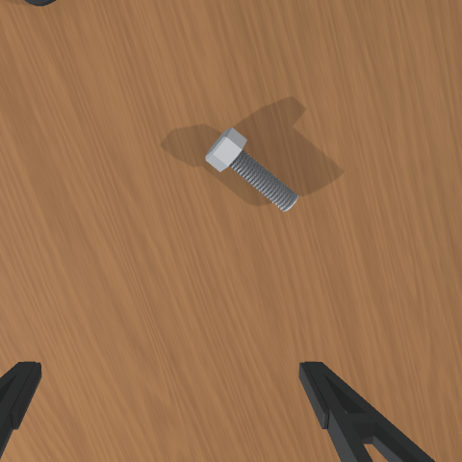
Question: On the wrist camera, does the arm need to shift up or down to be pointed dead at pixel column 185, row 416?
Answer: down

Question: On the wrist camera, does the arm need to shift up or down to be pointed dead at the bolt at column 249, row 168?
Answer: up

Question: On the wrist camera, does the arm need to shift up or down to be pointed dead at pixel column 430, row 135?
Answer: up

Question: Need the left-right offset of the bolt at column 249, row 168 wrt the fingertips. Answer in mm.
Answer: 34 mm right

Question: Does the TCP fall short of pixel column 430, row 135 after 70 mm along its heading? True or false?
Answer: true

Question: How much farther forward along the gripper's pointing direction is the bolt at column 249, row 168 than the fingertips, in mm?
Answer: approx. 85 mm

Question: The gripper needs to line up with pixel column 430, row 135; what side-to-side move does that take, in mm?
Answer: 114 mm right

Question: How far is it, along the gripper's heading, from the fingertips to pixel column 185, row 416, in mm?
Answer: approx. 96 mm

